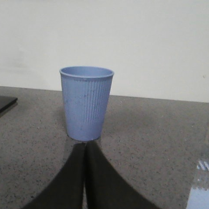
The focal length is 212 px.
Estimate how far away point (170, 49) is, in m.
0.522
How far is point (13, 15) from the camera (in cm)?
54.5
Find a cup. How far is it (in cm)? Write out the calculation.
Location: (86, 103)
Edges: (63, 104), (107, 104)
Span in the image = 107 - 63 = 44 px
True span ~ 6.6 cm
Depth = focal length * true span / span in the image = 212 * 6.6 / 44 = 31.8 cm
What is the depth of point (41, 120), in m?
0.404
